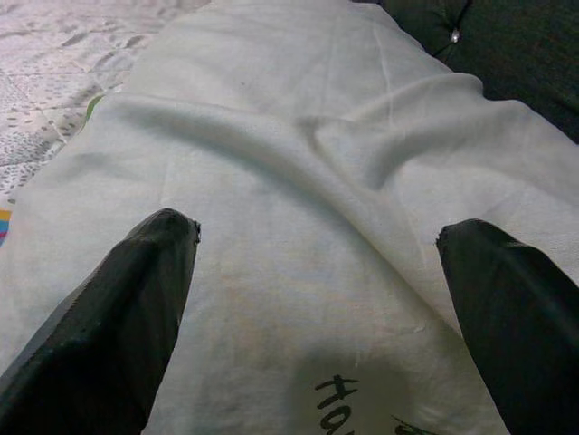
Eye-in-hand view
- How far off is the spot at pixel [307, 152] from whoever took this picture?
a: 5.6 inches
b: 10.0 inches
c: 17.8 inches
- a: 5.6 inches
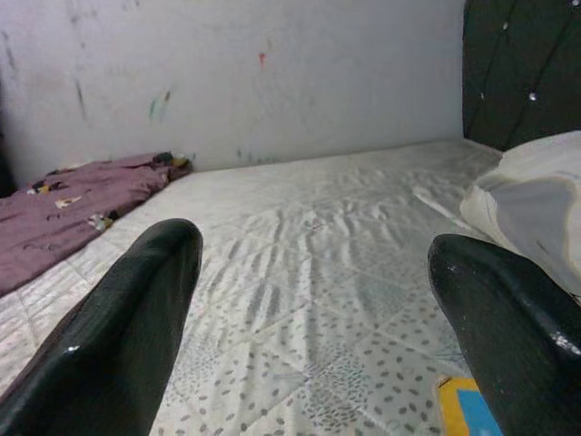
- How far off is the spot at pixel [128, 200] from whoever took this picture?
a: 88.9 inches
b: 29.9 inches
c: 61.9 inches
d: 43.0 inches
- d: 43.0 inches
